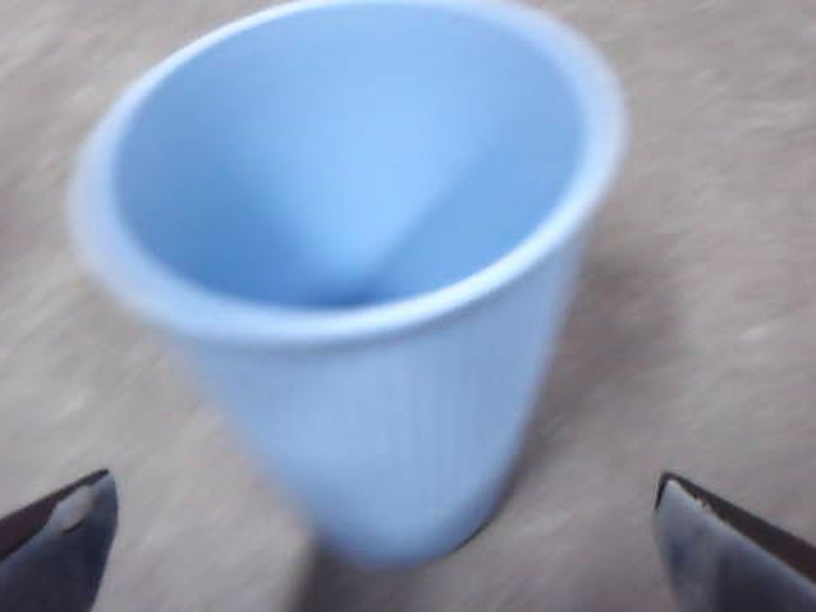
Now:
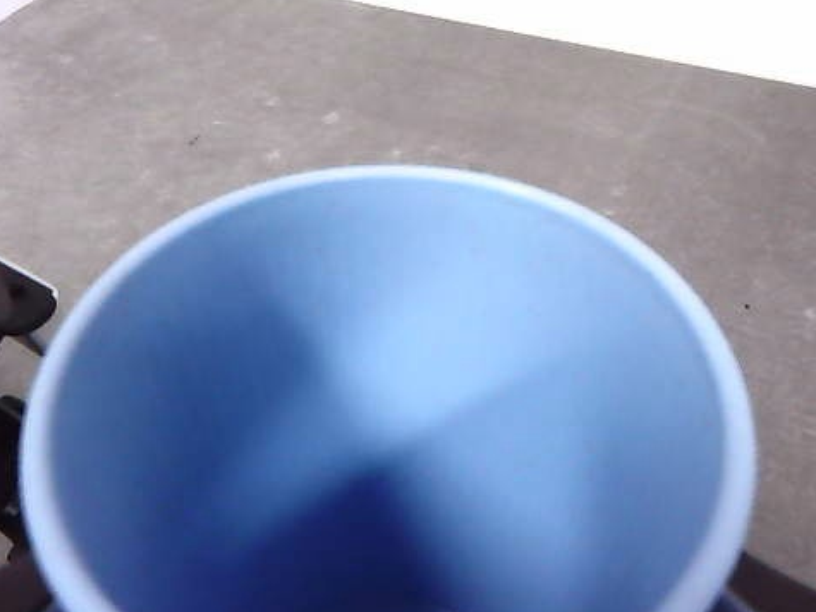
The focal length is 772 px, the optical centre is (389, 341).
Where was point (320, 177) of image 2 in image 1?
moved
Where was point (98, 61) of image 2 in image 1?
out of view
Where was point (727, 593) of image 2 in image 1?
on the gripper
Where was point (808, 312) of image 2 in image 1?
out of view
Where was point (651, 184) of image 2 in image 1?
out of view
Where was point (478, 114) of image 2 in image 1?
out of view
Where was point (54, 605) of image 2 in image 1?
on the gripper
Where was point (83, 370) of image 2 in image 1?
on the gripper
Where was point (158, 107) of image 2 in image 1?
out of view
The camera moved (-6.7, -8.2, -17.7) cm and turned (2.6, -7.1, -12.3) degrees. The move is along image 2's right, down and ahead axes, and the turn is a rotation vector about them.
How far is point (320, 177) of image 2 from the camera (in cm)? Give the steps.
Match in image 1: it moved, so can't triangulate
Estimated depth ~ 10.8 cm
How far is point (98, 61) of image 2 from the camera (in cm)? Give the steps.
Match in image 1: out of view, so can't triangulate
Estimated depth ~ 76.7 cm
